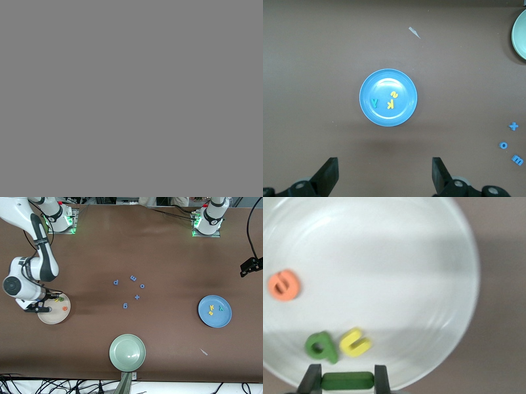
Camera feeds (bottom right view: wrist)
Quick one: depth of the spot at (338, 310)? Roughly is fine. Reply in plain English.
Answer:
Looks like 22 centimetres.
Quick one: depth of the plate at (364, 227)? Roughly is fine. Reply in plain English.
Answer:
Looks like 20 centimetres.
Quick one: depth of the spot at (273, 235)? Roughly is fine. Reply in plain English.
Answer:
Looks like 19 centimetres.
Quick one: depth of the spot at (499, 220)? Roughly is fine. Reply in plain English.
Answer:
Looks like 22 centimetres.
Quick one: depth of the spot at (368, 357)? Roughly is fine. Reply in plain English.
Answer:
Looks like 24 centimetres.
